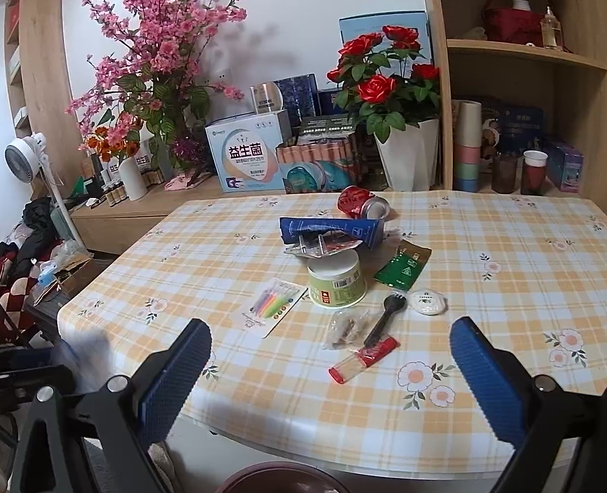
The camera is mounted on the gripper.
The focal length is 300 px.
What's the z-distance of point column 468, row 149 from the camera? Measure in cm. Round it. Just the number.

60

Report the depth value at point column 303, row 47. Measure in cm. Round it. Just the number.

89

Which lies at the greater depth: point column 555, row 89 or point column 465, row 407?

point column 555, row 89

